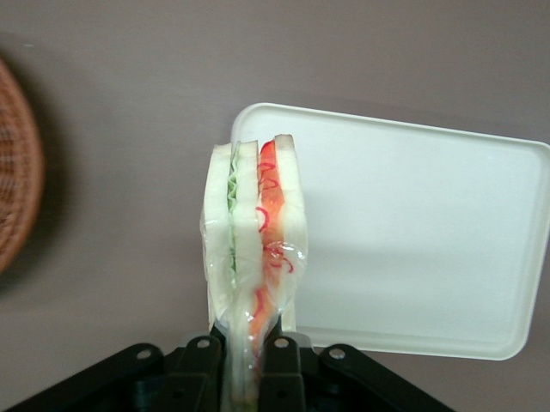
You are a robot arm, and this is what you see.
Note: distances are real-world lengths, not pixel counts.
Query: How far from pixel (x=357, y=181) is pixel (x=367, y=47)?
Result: 5.8 inches
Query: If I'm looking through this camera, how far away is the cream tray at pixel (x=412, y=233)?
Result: 15.2 inches
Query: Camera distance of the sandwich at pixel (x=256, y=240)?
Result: 5.6 inches
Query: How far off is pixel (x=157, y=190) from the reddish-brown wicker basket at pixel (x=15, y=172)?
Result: 5.3 inches
